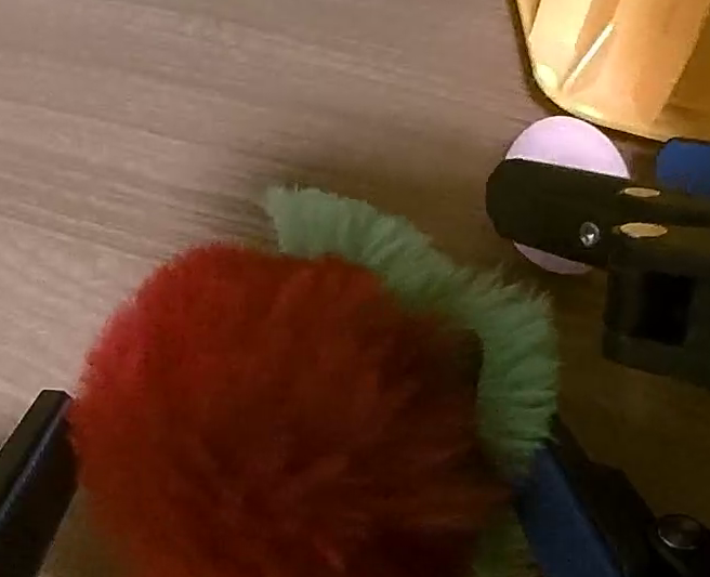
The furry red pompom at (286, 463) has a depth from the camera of three inches.
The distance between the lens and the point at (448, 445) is four inches.
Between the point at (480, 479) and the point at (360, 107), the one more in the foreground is the point at (480, 479).
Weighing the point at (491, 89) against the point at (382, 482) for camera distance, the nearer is the point at (382, 482).
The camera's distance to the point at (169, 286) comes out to four inches.
